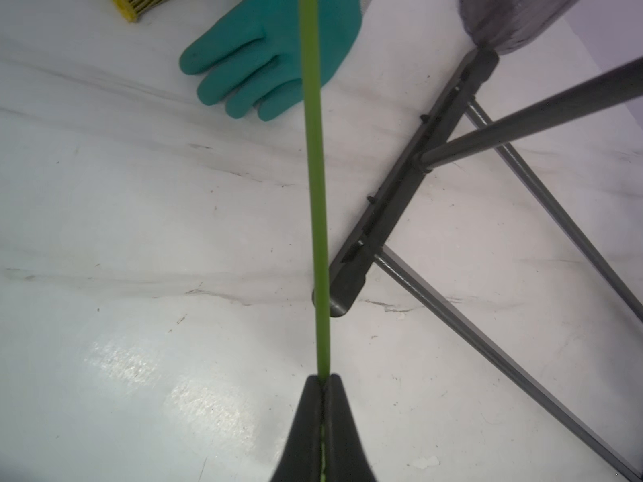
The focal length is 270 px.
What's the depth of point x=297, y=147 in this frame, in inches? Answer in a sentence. Point x=297, y=147 is at a depth of 9.4in.
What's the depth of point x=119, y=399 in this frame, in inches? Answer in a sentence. Point x=119, y=399 is at a depth of 7.8in.
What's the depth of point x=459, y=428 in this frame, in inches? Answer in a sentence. Point x=459, y=428 is at a depth of 11.4in.
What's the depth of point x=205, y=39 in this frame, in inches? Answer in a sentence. Point x=205, y=39 is at a depth of 7.9in.
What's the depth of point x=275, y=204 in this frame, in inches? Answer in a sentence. Point x=275, y=204 is at a depth of 9.1in.
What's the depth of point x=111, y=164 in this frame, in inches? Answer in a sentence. Point x=111, y=164 is at a depth of 7.7in.
